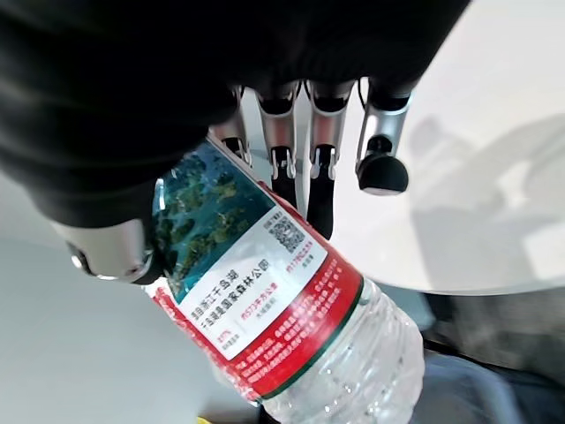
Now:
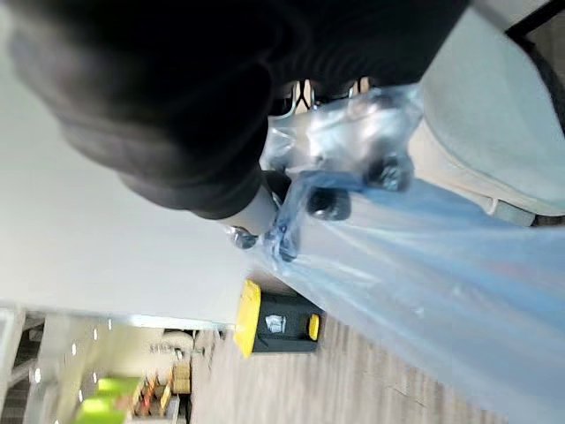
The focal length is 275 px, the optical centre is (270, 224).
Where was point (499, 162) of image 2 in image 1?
hidden
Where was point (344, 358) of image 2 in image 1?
out of view
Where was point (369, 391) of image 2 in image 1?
out of view
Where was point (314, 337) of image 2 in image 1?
out of view
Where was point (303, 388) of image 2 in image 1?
out of view
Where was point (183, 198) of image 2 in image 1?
on the gripper
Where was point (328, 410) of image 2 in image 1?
out of view
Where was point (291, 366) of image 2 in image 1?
out of view
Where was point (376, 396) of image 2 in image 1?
out of view
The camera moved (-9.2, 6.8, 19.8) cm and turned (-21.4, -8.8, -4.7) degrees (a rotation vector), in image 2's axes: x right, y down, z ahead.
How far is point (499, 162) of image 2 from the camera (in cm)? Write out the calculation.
Same point in image 1: hidden, so can't triangulate
Depth: about 37.1 cm
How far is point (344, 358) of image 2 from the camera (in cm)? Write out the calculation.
Same point in image 1: out of view, so can't triangulate
Depth: about 111.2 cm
